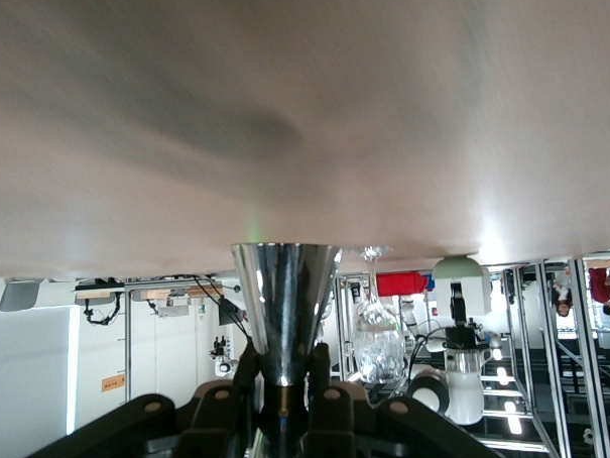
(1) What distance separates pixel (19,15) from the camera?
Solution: 6.9 cm
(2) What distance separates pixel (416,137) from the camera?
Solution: 13.9 cm
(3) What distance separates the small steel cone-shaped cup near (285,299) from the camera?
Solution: 13.1 cm
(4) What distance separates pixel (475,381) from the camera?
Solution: 86.1 cm
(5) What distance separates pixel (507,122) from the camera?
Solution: 12.9 cm
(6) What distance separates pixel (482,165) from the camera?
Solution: 18.1 cm
